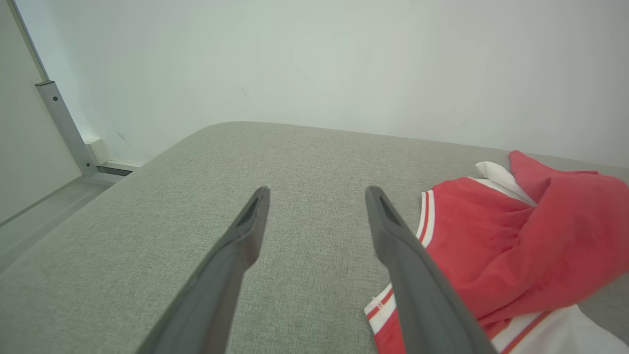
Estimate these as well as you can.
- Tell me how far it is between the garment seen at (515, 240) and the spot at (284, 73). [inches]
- approximately 23.0 inches
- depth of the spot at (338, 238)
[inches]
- approximately 9.4 inches
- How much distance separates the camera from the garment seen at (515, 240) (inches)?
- approximately 8.4 inches
